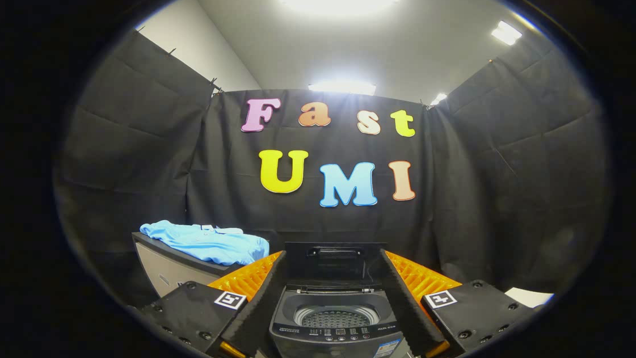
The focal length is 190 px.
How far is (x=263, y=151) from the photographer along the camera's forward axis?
1.188 m

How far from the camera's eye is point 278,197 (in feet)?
3.686

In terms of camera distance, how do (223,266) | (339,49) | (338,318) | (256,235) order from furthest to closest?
(339,49)
(256,235)
(338,318)
(223,266)

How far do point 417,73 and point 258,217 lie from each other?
10.274 feet

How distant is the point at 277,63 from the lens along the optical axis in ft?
7.931

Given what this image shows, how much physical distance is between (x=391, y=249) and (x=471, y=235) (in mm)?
508

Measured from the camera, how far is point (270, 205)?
1.107 meters

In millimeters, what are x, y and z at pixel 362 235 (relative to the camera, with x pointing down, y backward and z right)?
(387, -1045, 260)

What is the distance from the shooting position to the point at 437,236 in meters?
0.911

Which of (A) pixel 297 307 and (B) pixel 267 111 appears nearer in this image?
(A) pixel 297 307

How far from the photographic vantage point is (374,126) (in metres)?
1.246

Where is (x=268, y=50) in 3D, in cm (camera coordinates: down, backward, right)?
(-221.7, -207.8, -82.4)

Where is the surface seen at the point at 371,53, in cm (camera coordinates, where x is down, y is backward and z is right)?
(-209.4, -200.1, 71.0)

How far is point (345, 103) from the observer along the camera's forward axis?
1.302 m

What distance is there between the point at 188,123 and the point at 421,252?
1860mm

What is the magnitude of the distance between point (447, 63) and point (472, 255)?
2.930 m

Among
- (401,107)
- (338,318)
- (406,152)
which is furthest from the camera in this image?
(401,107)

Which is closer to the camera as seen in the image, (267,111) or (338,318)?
(338,318)

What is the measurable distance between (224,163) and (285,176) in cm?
42.2

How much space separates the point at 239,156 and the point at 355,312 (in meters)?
1.160

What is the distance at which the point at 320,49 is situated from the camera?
206.6 cm

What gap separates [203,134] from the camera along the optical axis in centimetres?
110.4

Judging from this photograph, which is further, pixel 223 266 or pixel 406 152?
pixel 406 152
